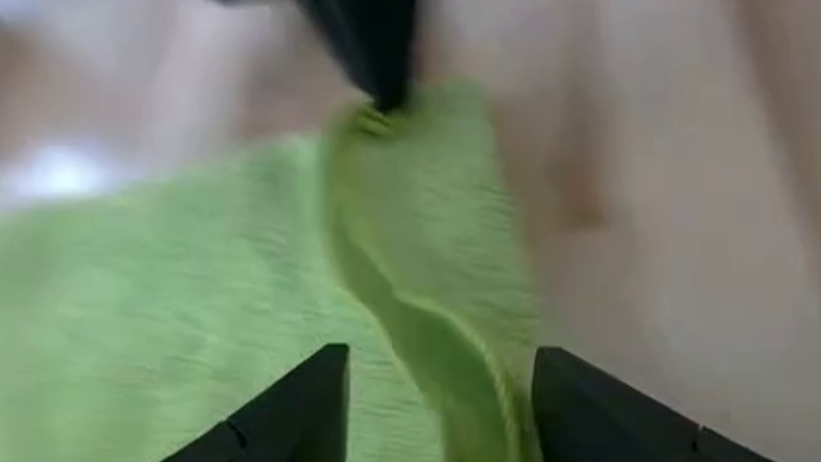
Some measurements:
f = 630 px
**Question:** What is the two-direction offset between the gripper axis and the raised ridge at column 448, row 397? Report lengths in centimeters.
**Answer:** right 0.3 and down 2.8

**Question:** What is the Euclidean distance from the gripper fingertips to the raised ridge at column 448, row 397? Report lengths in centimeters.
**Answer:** 4.8

